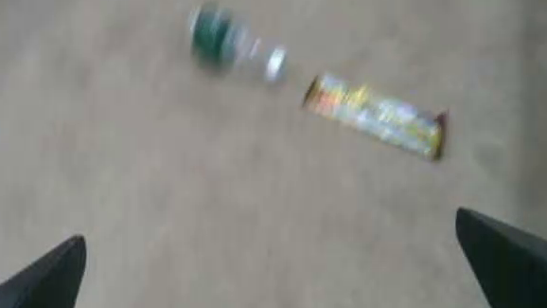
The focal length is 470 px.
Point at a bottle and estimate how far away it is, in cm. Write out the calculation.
Position in the image: (224, 45)
Edge pixels: (190, 20), (280, 80)
Size in the image = sqrt((280 - 190)**2 + (80 - 20)**2) = 108 px
True size ~ 15.9 cm
Depth = focal length * true size / size in the image = 470 * 15.9 / 108 = 69.2 cm
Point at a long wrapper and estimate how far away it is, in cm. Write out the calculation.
Position in the image: (397, 123)
Edge pixels: (307, 93), (444, 137)
Size in the image = sqrt((444 - 307)**2 + (137 - 93)**2) = 144 px
True size ~ 20.4 cm
Depth = focal length * true size / size in the image = 470 * 20.4 / 144 = 66.6 cm
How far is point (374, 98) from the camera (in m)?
0.720
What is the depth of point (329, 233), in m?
0.564
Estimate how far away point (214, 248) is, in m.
0.549
